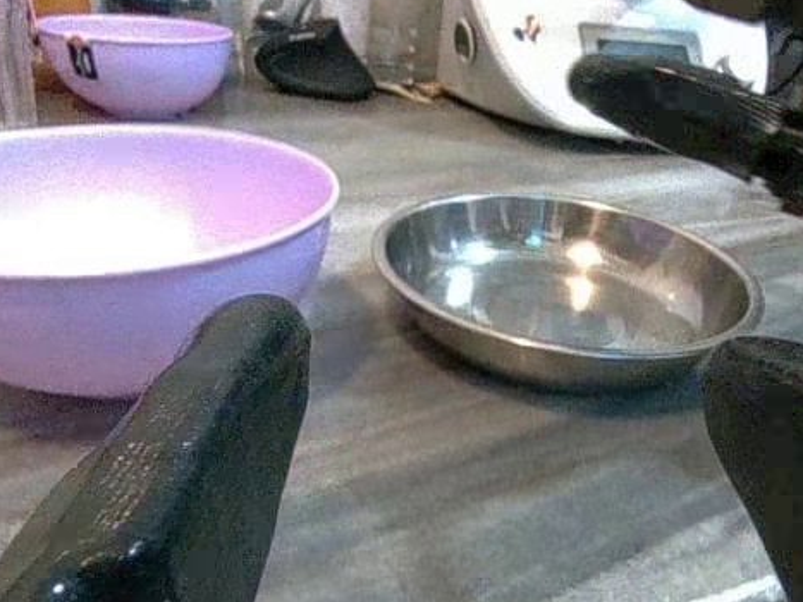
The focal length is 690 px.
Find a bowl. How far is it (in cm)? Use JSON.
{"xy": [559, 293], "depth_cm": 30.4}
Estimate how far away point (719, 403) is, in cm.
10.2
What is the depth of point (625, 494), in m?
0.208
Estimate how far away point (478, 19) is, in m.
0.556
